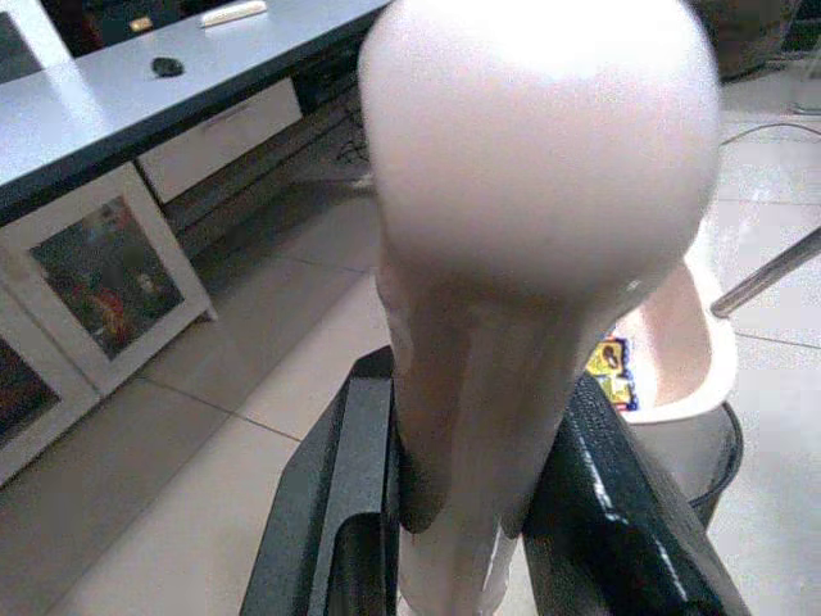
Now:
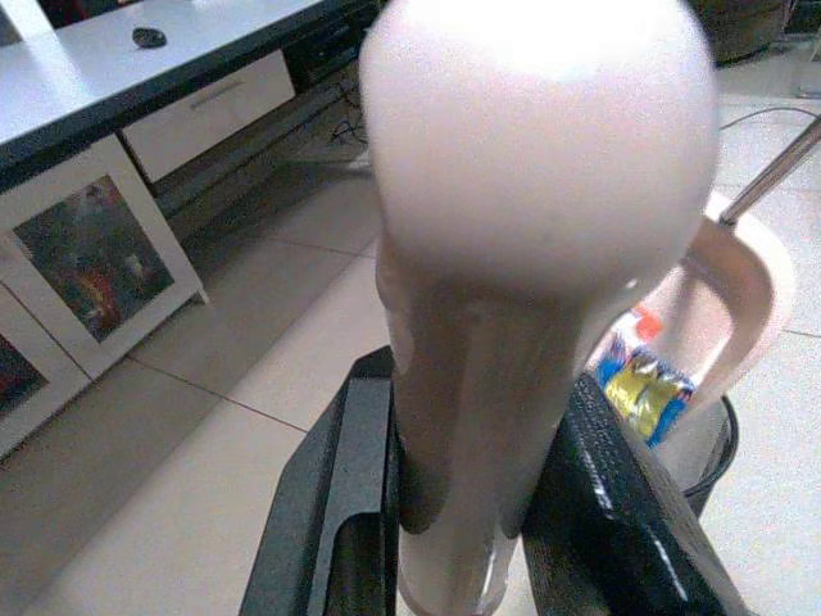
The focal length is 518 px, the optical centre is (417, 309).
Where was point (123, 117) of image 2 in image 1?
[139, 145]
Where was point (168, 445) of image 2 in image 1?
[178, 461]
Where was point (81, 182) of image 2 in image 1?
[96, 204]
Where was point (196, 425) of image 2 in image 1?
[205, 441]
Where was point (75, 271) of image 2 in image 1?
[88, 290]
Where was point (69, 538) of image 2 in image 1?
[80, 553]
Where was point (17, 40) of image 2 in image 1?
[37, 69]
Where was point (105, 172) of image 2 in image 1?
[119, 193]
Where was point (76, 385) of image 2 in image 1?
[87, 403]
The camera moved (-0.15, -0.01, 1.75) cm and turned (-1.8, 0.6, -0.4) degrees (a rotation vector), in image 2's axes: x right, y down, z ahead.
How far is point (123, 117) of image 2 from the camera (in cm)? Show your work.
Same point in image 1: (139, 145)
Lens distortion: small
Corrected for the turn = (139, 145) rotated by (1.8, -0.6, 0.4) degrees = (130, 124)
Parallax in x = 130 − 123 = 7 px, too small to triangulate
Depth by eye ≈ 48.1 cm
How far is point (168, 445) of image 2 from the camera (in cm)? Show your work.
Same point in image 1: (178, 461)
Lens distortion: small
Corrected for the turn = (178, 461) rotated by (1.8, -0.6, 0.4) degrees = (172, 442)
Parallax in x = 172 − 168 = 4 px, too small to triangulate
Depth by eye ≈ 97.8 cm
